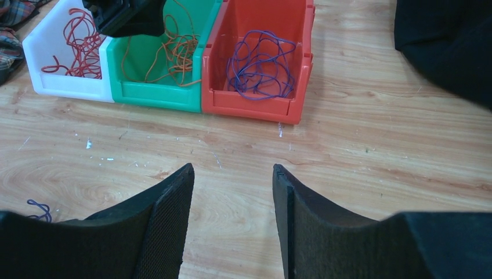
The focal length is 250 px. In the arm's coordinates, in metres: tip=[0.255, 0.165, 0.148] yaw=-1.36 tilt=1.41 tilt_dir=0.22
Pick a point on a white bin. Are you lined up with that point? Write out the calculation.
White bin: at (43, 43)
Where the gripper would land if lowered straight down: (247, 223)
Error right in the picture ≈ -0.271 m
Error up in the picture ≈ 0.222 m
Picture right, in the arm's axes = (cos(yaw), sin(yaw)) = (cos(-1.36), sin(-1.36)) = (0.209, -0.978)
Picture up, in the arm's axes = (-sin(yaw), cos(yaw)) = (0.978, 0.209)
Move = error right × picture right + error up × picture up = -0.271 × (0.209, -0.978) + 0.222 × (0.978, 0.209) = (0.160, 0.311) m
New position = tip + move = (0.255, 0.165) + (0.160, 0.311) = (0.415, 0.476) m
Distance to move = √(0.160² + 0.311²) = 0.350 m
Lined up (within 0.02 m)? 0.350 ≥ 0.02, so no
